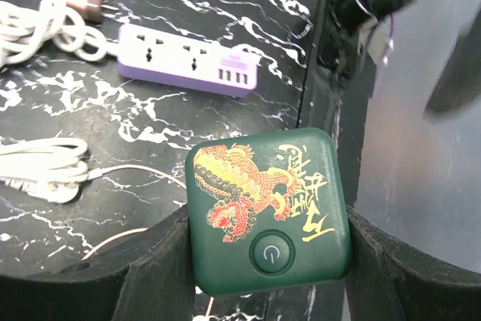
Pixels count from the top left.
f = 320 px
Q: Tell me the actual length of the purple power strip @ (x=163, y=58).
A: About 15.6 cm.
